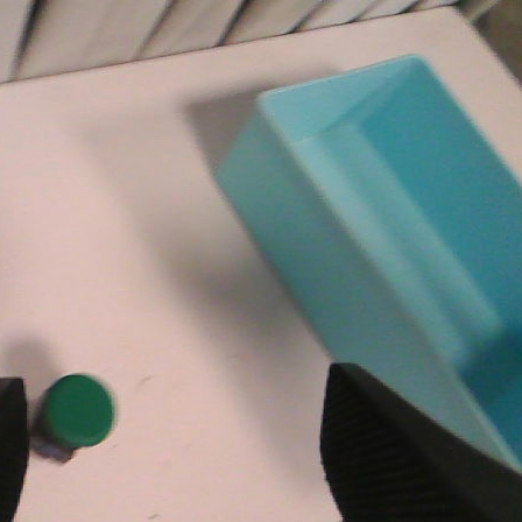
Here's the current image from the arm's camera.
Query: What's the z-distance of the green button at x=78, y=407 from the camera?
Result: 0.296 metres
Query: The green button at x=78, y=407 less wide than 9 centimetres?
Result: yes
